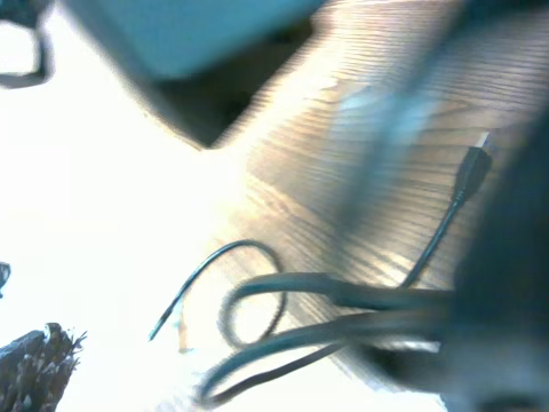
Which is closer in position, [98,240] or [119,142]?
[98,240]

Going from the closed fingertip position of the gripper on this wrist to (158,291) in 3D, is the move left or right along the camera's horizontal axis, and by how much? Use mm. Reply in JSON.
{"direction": "left", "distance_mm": 125}

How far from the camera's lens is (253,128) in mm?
412

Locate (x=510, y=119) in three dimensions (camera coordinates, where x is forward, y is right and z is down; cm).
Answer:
(24.6, 15.4, -5.7)

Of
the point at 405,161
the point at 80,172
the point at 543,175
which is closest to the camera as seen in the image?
the point at 543,175

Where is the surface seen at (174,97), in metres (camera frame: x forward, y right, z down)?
(0.065, -0.018, -0.019)

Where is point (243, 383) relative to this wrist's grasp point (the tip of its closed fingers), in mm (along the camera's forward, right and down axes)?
(198, -21, 107)

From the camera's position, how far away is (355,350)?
24.8cm

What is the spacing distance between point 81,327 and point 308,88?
1.352ft

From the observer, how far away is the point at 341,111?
0.341m

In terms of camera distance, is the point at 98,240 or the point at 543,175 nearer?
the point at 543,175

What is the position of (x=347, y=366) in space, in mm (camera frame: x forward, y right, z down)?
(249, 48, 107)

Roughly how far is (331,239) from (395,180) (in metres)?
0.066

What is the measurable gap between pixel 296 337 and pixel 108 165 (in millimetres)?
490

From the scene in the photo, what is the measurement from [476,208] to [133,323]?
36.0 centimetres

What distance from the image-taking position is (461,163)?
25.5 centimetres

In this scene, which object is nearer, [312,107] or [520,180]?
[520,180]

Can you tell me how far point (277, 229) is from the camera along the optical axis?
13.13 inches

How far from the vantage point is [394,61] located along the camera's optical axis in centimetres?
32.6

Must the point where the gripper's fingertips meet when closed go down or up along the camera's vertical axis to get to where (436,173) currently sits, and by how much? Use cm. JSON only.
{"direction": "up", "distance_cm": 5.7}

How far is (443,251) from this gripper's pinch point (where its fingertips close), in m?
0.183

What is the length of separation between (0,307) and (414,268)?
77.7 cm

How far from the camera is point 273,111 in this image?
0.402 m

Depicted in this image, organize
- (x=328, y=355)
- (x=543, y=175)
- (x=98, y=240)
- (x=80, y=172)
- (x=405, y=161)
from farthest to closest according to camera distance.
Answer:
(x=80, y=172)
(x=98, y=240)
(x=405, y=161)
(x=328, y=355)
(x=543, y=175)

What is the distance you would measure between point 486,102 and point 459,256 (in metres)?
0.112

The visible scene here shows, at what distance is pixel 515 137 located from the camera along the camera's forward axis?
0.240 m

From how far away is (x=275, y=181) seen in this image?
0.359m
